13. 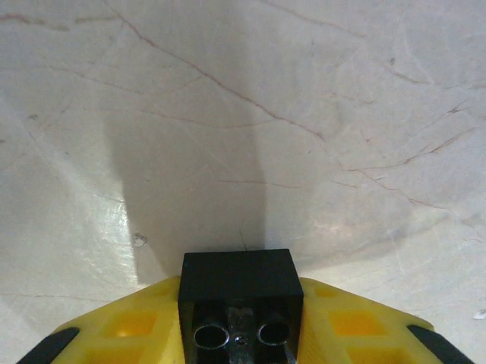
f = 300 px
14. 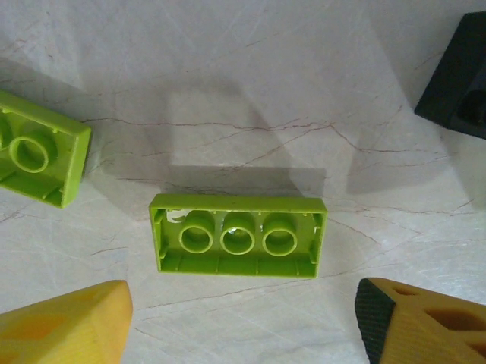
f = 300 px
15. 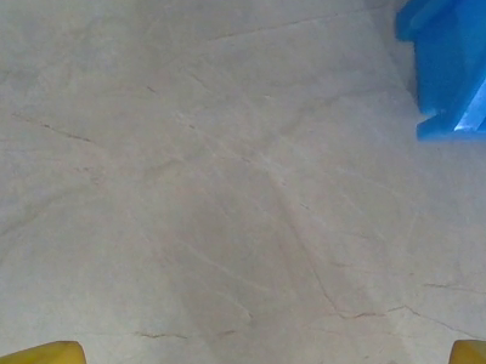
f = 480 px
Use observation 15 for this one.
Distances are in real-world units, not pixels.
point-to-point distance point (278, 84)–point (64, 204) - 12.4 cm
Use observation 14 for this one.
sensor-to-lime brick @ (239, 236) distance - 11.9 cm
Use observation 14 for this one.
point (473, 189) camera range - 11.4 cm
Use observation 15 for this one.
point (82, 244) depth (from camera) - 23.6 cm
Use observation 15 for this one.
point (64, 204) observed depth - 23.7 cm
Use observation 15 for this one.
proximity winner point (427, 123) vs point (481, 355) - Point (481, 355)
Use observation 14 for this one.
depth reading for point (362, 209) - 12.0 cm
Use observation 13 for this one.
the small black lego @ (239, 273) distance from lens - 8.5 cm
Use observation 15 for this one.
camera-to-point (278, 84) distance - 25.2 cm
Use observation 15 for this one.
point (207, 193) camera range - 24.4 cm
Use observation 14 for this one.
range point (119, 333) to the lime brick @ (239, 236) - 5.3 cm
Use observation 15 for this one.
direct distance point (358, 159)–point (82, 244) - 14.7 cm
